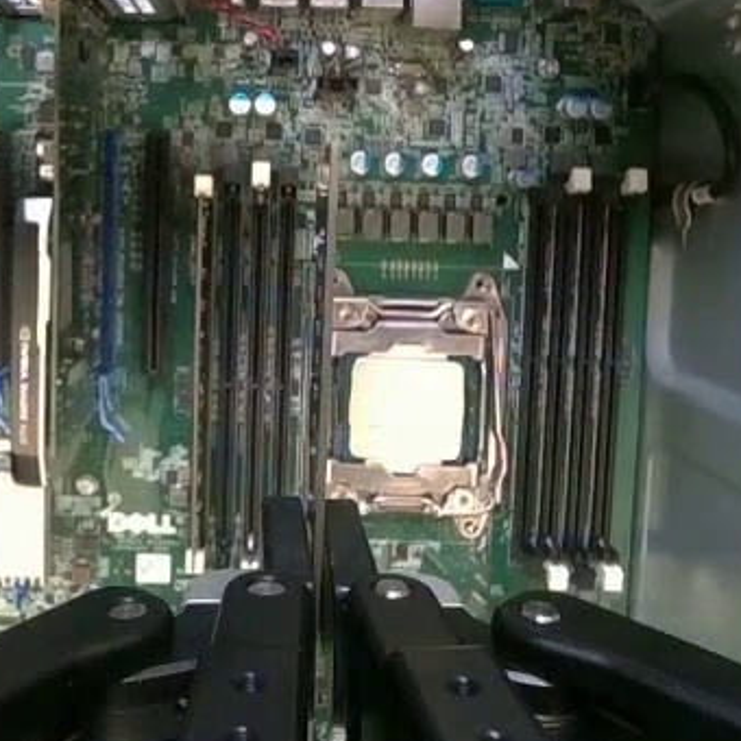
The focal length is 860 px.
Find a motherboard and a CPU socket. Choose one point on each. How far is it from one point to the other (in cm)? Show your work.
Motherboard: at (147, 277), depth ≈ 32.2 cm
CPU socket: at (417, 360), depth ≈ 32.2 cm
Difference across the image ≈ 10.6 cm
Depth difference = 32.2 − 32.2 = 0.0 cm
Total distance = √(difference across the image² + depth difference²) = √(10.6² + 0.0²) = 10.6 cm
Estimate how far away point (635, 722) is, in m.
0.089
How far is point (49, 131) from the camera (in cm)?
26.1
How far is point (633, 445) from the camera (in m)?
0.329
